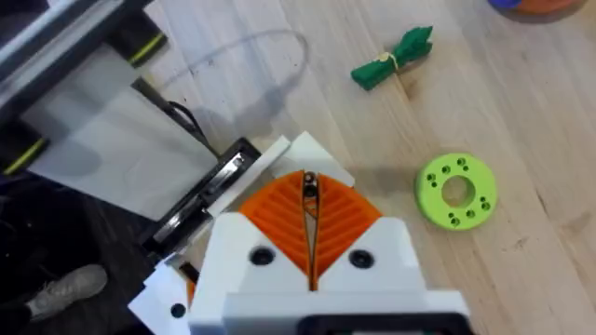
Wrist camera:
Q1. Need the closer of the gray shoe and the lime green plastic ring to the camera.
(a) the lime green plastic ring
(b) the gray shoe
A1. (a) the lime green plastic ring

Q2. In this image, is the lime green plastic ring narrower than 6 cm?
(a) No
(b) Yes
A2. (a) No

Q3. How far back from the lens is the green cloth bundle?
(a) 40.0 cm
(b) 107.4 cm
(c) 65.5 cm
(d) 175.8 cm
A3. (a) 40.0 cm

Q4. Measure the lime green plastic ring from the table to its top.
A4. 2.1 cm

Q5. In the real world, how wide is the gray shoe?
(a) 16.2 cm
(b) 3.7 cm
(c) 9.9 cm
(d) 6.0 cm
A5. (c) 9.9 cm

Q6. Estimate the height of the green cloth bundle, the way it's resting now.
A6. 2.1 cm

